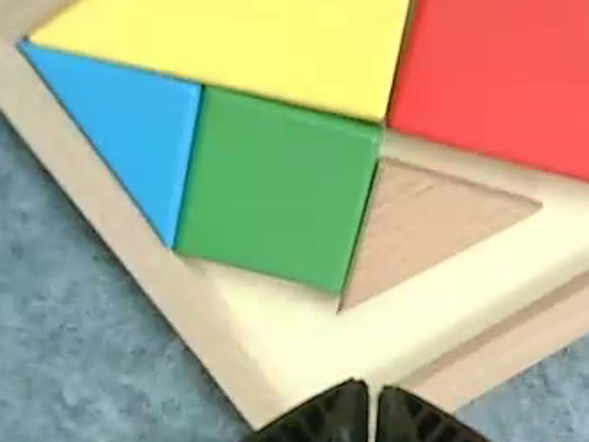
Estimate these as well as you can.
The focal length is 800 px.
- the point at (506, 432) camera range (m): 0.179
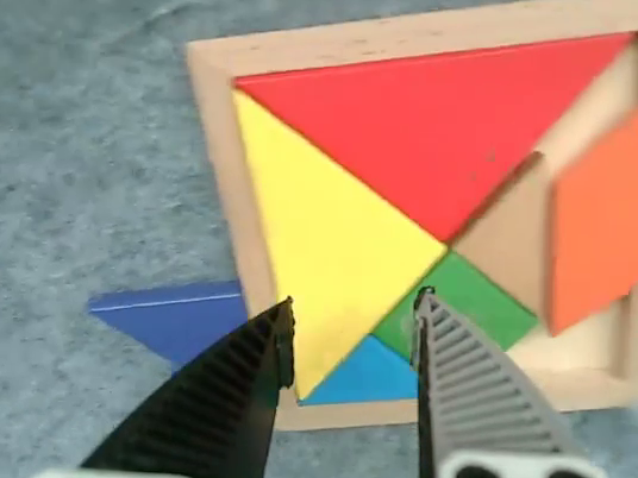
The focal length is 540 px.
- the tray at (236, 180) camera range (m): 0.142
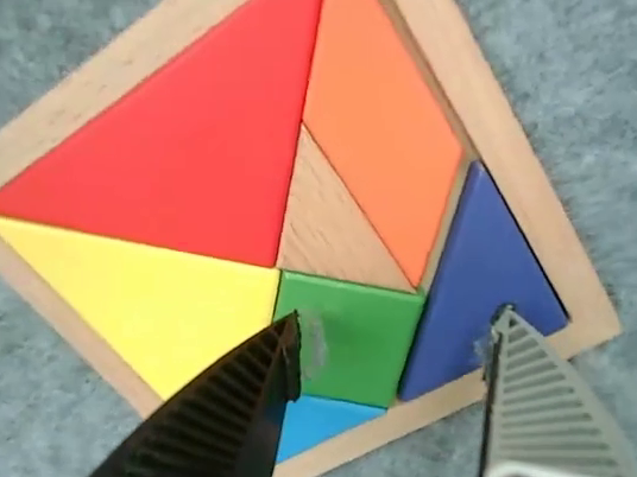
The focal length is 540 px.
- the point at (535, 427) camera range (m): 0.085
